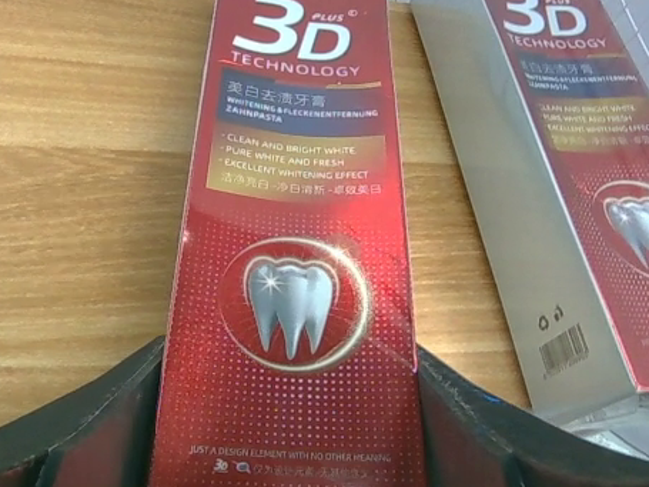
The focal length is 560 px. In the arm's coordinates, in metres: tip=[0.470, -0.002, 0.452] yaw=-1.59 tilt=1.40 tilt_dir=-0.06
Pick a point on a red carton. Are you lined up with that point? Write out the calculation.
Red carton: pixel (297, 222)
Spot straight below the gripper: (287, 351)
Offset right in the picture ~ -0.004 m
Offset up in the picture ~ 0.021 m
Picture right, in the arm's axes = (cos(yaw), sin(yaw)) = (cos(-1.59), sin(-1.59)) = (-0.019, -1.000)
Picture up, in the arm's axes = (-sin(yaw), cos(yaw)) = (1.000, -0.019)
Move = offset right * picture right + offset up * picture up = -0.004 * (-0.019, -1.000) + 0.021 * (1.000, -0.019) = (0.021, 0.004) m
New position = tip + move = (0.470, -0.002) + (0.021, 0.004) = (0.491, 0.002) m
Length of the move = sqrt(0.021**2 + 0.004**2) = 0.021 m
Lined up (within 0.02 m)? 0.021 >= 0.02, so no
